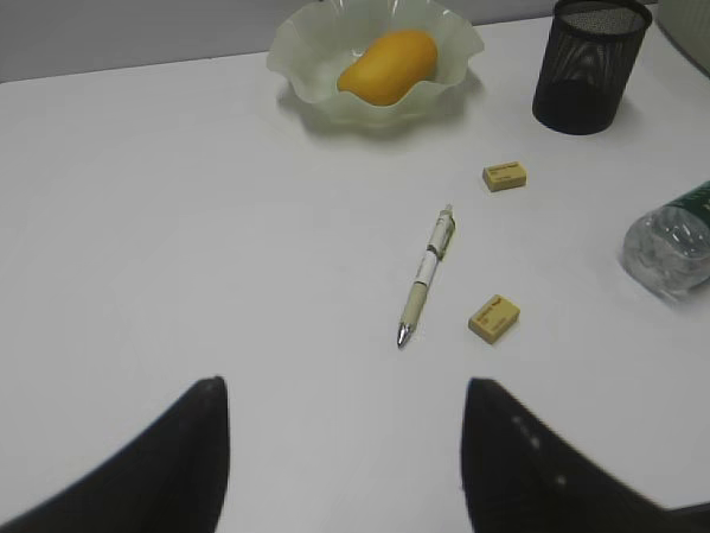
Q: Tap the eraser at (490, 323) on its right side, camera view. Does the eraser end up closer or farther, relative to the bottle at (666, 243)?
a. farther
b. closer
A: a
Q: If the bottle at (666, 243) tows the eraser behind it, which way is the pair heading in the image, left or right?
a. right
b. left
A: a
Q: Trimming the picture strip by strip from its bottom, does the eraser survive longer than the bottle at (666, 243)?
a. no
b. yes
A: a
